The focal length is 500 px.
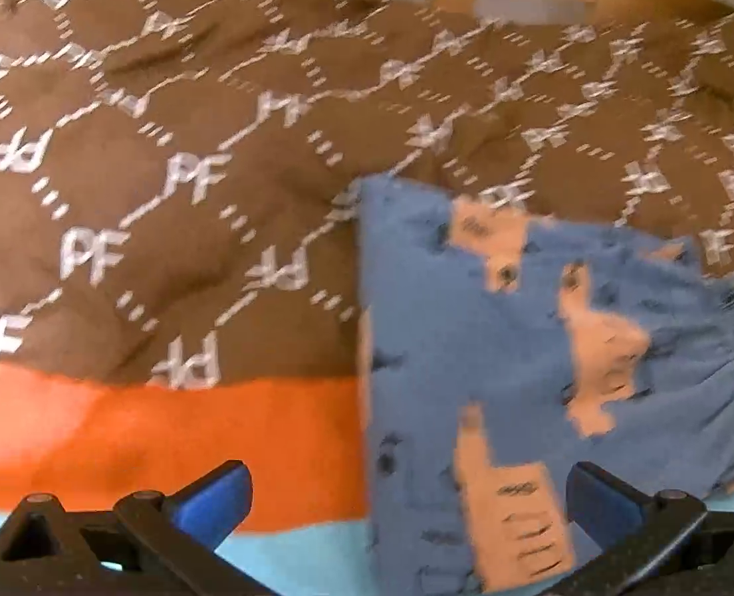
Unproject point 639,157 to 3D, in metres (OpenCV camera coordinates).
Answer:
(0.196, -0.108, 0.310)

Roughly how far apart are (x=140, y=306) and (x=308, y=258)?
94 mm

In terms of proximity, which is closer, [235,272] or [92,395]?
[92,395]

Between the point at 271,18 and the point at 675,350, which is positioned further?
the point at 271,18

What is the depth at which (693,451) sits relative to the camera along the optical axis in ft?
0.561

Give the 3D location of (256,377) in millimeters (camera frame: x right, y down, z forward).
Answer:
(-51, 36, 221)

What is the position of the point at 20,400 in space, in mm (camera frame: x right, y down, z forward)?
(-144, 38, 163)

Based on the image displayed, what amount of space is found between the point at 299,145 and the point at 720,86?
0.425 meters

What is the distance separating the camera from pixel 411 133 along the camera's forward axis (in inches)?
12.18

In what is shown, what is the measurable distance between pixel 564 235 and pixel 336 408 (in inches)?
5.88

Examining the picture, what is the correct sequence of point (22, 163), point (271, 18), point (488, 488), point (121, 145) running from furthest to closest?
point (271, 18) → point (121, 145) → point (22, 163) → point (488, 488)

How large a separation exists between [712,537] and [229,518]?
0.366ft

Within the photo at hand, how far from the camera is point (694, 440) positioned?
0.175 metres

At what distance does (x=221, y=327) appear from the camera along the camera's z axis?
230 mm

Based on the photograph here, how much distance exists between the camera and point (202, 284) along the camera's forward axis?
239mm

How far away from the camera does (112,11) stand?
0.277m

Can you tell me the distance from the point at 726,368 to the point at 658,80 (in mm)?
360

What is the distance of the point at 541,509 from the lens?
0.166 metres

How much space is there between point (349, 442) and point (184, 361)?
85 millimetres

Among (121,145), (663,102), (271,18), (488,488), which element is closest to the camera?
(488,488)

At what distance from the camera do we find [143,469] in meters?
0.174

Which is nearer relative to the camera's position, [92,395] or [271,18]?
[92,395]

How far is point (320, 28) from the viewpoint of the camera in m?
0.359
